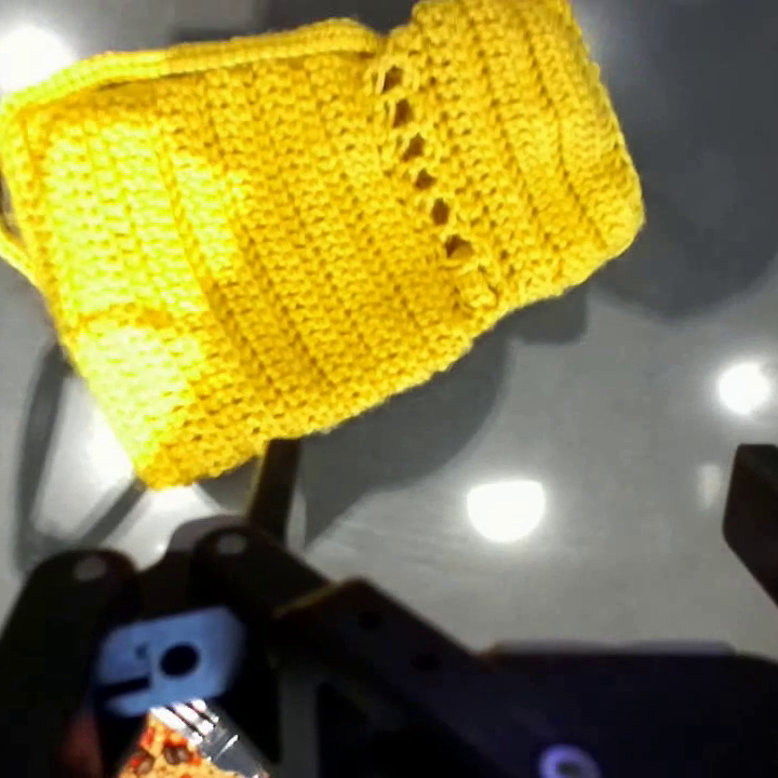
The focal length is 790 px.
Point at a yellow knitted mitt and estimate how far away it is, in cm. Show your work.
Position in the image: (286, 216)
Endpoints: (49, 309), (601, 81)
Span in the image = √((601 - 49)² + (309 - 81)²) = 597 px
True span ≈ 26.2 cm
Depth = focal length × true span / span in the image = 790 × 26.2 / 597 = 34.7 cm
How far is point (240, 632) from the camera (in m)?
0.11
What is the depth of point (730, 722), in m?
0.09
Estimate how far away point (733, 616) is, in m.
0.43
